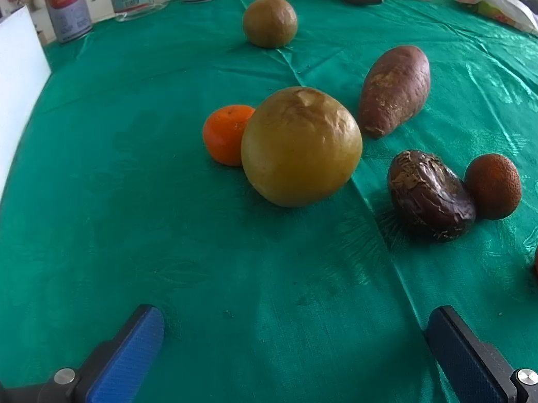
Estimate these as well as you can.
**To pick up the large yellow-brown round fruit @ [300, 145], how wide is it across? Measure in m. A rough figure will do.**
approx. 0.05 m

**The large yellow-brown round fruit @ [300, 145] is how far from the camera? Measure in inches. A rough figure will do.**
approx. 5 in

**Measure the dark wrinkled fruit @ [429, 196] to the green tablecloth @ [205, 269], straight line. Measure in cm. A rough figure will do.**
approx. 10 cm

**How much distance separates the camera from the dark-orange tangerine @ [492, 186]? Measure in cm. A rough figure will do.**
approx. 12 cm

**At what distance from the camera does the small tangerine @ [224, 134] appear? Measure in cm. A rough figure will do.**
approx. 15 cm

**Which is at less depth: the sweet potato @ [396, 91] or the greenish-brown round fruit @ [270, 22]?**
the sweet potato

